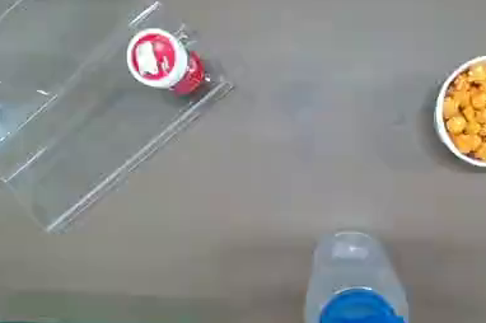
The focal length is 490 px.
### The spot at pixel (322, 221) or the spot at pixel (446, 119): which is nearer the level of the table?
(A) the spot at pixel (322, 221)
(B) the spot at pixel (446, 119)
A

